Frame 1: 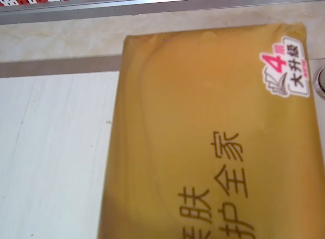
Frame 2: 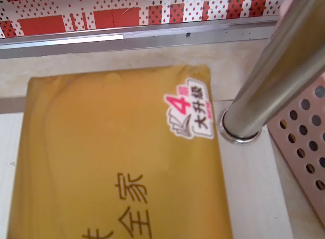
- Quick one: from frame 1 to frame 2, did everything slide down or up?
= down
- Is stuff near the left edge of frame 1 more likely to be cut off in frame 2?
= yes
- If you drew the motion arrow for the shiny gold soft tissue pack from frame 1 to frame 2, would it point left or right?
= left
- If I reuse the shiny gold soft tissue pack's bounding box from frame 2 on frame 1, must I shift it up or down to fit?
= up
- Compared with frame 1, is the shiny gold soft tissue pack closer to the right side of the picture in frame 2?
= no
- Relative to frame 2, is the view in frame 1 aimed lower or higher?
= lower
